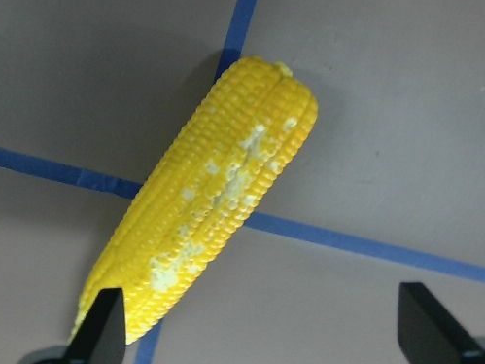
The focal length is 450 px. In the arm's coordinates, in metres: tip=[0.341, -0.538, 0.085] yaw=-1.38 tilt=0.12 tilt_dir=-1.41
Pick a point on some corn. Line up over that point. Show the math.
Corn: pixel (211, 210)
Where the gripper would land: (235, 239)
Gap right in the image ≈ -0.012 m
Gap up in the image ≈ 0.018 m
Image right, in the arm's axes = (cos(yaw), sin(yaw)) = (cos(-1.38), sin(-1.38)) = (0.190, -0.982)
Image up, in the arm's axes = (-sin(yaw), cos(yaw)) = (0.982, 0.190)
Move = gap right × image right + gap up × image up = -0.012 × (0.190, -0.982) + 0.018 × (0.982, 0.190) = (0.015, 0.015) m
Goal = tip + move = (0.341, -0.538) + (0.015, 0.015) = (0.356, -0.523) m
Length of the move = √(0.015² + 0.015²) = 0.021 m
Lined up to begin with (within 0.02 m)? 0.021 ≥ 0.02, so no
